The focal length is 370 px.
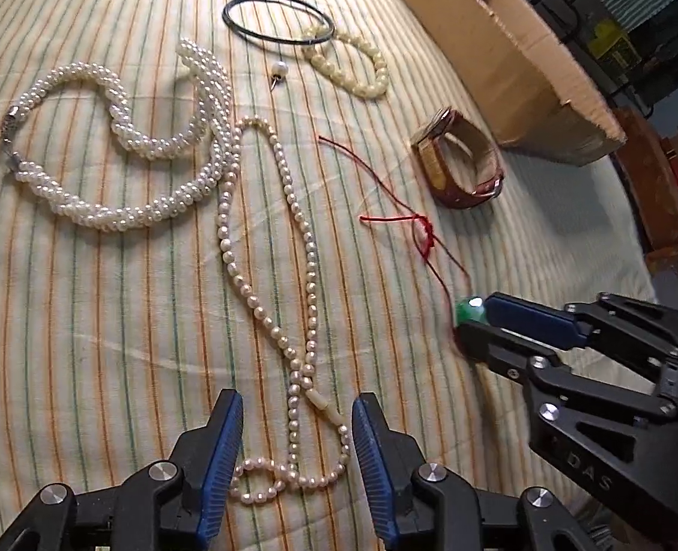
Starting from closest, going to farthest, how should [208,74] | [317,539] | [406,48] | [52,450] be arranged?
1. [52,450]
2. [317,539]
3. [208,74]
4. [406,48]

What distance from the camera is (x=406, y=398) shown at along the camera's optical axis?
147 mm

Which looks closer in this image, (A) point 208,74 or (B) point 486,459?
(A) point 208,74

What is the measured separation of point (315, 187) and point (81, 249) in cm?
9.9

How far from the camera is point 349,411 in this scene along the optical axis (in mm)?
134

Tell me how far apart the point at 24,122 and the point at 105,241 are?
0.252 ft

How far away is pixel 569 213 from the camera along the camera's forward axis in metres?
0.267

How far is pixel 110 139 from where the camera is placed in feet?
0.409

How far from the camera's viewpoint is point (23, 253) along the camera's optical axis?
9.8 centimetres

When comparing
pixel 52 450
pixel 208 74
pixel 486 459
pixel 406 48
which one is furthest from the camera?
pixel 406 48

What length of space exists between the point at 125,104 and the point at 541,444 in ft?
0.693

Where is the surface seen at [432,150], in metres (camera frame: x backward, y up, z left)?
(-0.181, 0.065, -0.050)

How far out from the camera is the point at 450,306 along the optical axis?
172 mm

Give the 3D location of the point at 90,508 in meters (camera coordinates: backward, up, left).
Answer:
(-0.056, -0.051, 0.054)

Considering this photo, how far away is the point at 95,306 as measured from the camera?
0.106 metres

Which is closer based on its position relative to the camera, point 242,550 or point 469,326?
point 242,550

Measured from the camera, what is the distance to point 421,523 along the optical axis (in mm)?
64

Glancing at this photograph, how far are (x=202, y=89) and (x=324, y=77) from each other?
80 mm

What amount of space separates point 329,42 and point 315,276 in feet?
0.519

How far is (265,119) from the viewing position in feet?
0.514

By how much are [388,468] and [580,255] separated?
26.2cm

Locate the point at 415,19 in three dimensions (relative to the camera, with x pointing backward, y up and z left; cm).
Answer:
(-26.6, 22.7, -7.4)

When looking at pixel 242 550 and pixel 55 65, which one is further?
pixel 55 65
